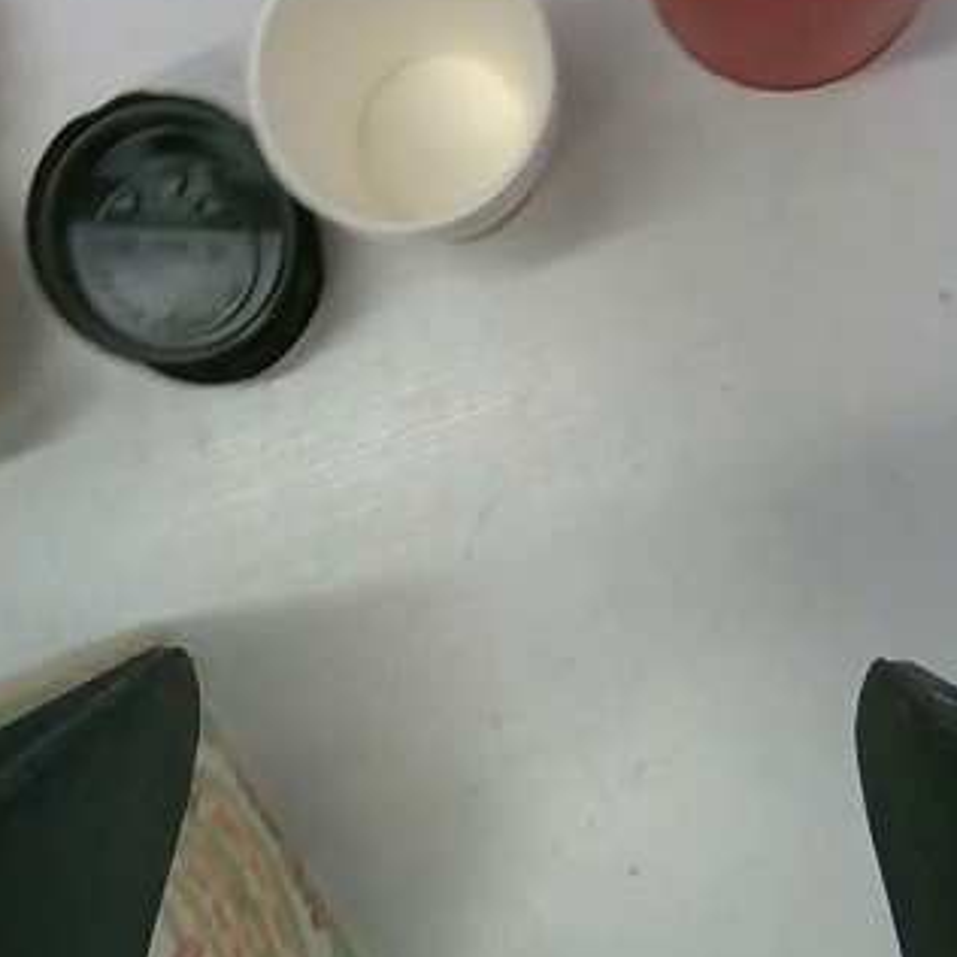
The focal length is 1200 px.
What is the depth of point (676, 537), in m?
0.464
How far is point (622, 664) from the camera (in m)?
0.471
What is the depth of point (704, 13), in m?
0.391
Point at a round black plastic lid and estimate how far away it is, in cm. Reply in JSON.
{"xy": [171, 246], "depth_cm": 41.3}
